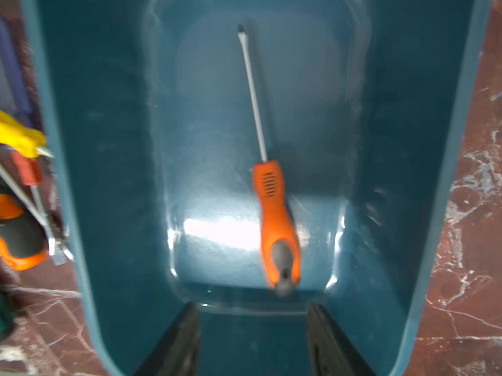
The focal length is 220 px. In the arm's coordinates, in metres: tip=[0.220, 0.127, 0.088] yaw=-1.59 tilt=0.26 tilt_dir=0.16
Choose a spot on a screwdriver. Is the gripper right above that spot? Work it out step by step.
Screwdriver: at (280, 243)
Spot straight below the gripper: (259, 251)
Gap right in the picture ~ 0.013 m
Gap up in the picture ~ 0.008 m
Picture right, in the arm's axes = (cos(yaw), sin(yaw)) = (cos(-1.59), sin(-1.59)) = (-0.019, -1.000)
Picture up, in the arm's axes = (-sin(yaw), cos(yaw)) = (1.000, -0.019)
Move = gap right * picture right + gap up * picture up = 0.013 * (-0.019, -1.000) + 0.008 * (1.000, -0.019) = (0.008, -0.013) m
Target = tip + move = (0.220, 0.127) + (0.008, -0.013) = (0.228, 0.114) m
Distance to move = sqrt(0.008**2 + (-0.013)**2) = 0.015 m
Lined up (within 0.02 m)? 0.015 < 0.02, so yes
